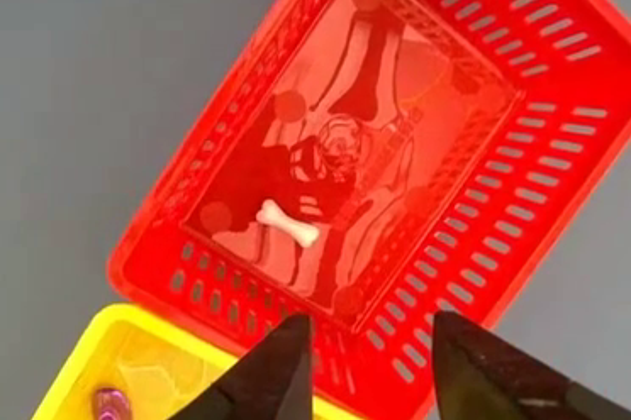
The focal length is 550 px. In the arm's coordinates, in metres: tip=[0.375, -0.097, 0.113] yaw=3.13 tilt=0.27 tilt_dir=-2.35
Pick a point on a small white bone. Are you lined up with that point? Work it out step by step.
Small white bone: at (287, 226)
Where the gripper would land: (290, 253)
Gap right in the picture ≈ -0.002 m
Gap up in the picture ≈ 0.011 m
Picture right, in the arm's axes = (cos(yaw), sin(yaw)) = (cos(3.13), sin(3.13)) = (-1.000, 0.012)
Picture up, in the arm's axes = (-sin(yaw), cos(yaw)) = (-0.012, -1.000)
Move = gap right × picture right + gap up × picture up = -0.002 × (-1.000, 0.012) + 0.011 × (-0.012, -1.000) = (0.002, -0.011) m
Target = tip + move = (0.375, -0.097) + (0.002, -0.011) = (0.377, -0.108) m
Distance to move = √(0.002² + (-0.011)²) = 0.011 m
Lined up (within 0.02 m)? 0.011 < 0.02, so yes
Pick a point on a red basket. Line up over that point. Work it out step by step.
Red basket: at (396, 170)
Where the gripper would land: (290, 253)
Gap right in the picture ≈ 0.043 m
Gap up in the picture ≈ 0.032 m
Picture right, in the arm's axes = (cos(yaw), sin(yaw)) = (cos(3.13), sin(3.13)) = (-1.000, 0.012)
Picture up, in the arm's axes = (-sin(yaw), cos(yaw)) = (-0.012, -1.000)
Move = gap right × picture right + gap up × picture up = 0.043 × (-1.000, 0.012) + 0.032 × (-0.012, -1.000) = (-0.043, -0.031) m
Target = tip + move = (0.375, -0.097) + (-0.043, -0.031) = (0.332, -0.128) m
Distance to move = √((-0.043)² + (-0.031)²) = 0.053 m
Lined up already (within 0.02 m)? 0.053 ≥ 0.02, so no
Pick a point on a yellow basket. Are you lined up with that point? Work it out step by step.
Yellow basket: at (158, 376)
Where the gripper would land: (290, 253)
Gap right in the picture ≈ -0.053 m
Gap up in the picture ≈ -0.050 m
Picture right, in the arm's axes = (cos(yaw), sin(yaw)) = (cos(3.13), sin(3.13)) = (-1.000, 0.012)
Picture up, in the arm's axes = (-sin(yaw), cos(yaw)) = (-0.012, -1.000)
Move = gap right × picture right + gap up × picture up = -0.053 × (-1.000, 0.012) + (-0.050) × (-0.012, -1.000) = (0.054, 0.049) m
Target = tip + move = (0.375, -0.097) + (0.054, 0.049) = (0.429, -0.048) m
Distance to move = √(0.054² + 0.049²) = 0.073 m
Lined up (within 0.02 m)? 0.073 ≥ 0.02, so no
